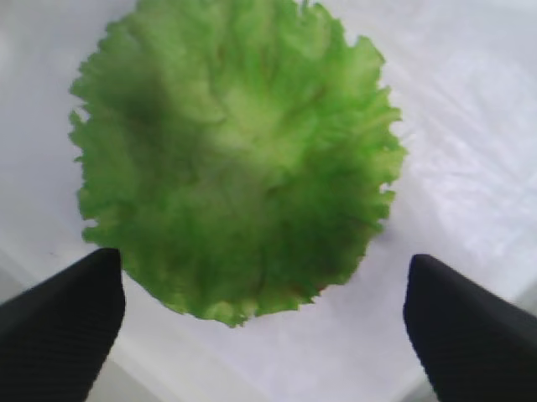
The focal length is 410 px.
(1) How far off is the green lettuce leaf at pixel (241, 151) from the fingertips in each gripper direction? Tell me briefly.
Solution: The green lettuce leaf at pixel (241, 151) is 0.010 metres left, 0.029 metres up and 0.031 metres forward.
